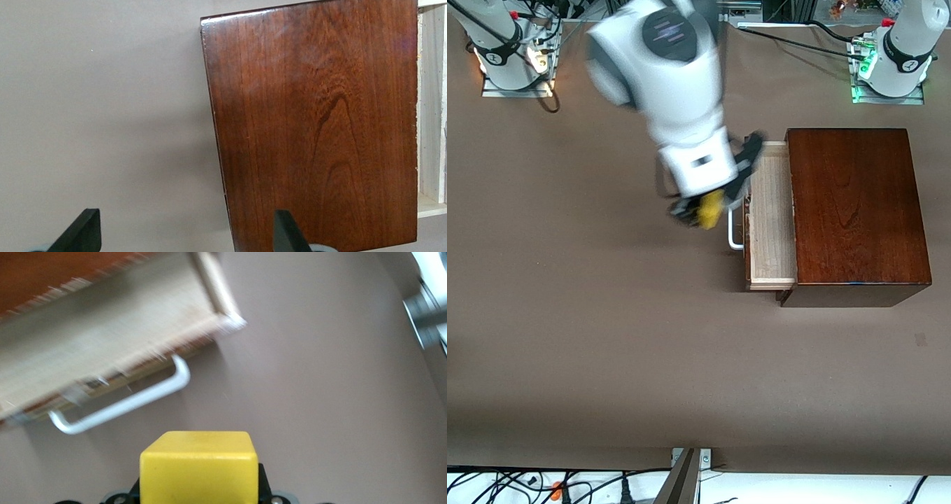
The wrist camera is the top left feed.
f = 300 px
(1) Is the box near x=318, y=117 to the gripper's left or to its right?
(A) left
(B) right
Solution: (B) right
(2) My camera shows the box near x=318, y=117; should I move up or down in this frame to point straight at it?
(A) up
(B) down
Solution: (A) up
(3) the depth at the box near x=318, y=117?
(A) 20.8 centimeters
(B) 36.6 centimeters
Solution: (B) 36.6 centimeters
